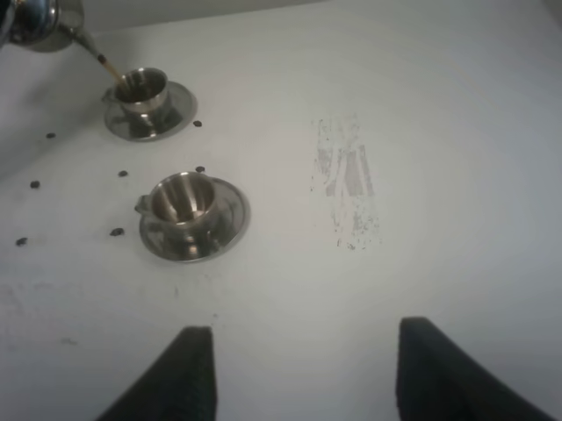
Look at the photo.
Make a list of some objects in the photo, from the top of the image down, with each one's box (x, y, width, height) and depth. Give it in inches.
metal cup: [104, 68, 69, 63]; 21.8 in
metal saucer: [104, 82, 93, 60]; 22.3 in
metal cup: [135, 172, 85, 74]; 18.2 in
metal saucer: [140, 178, 109, 84]; 18.2 in

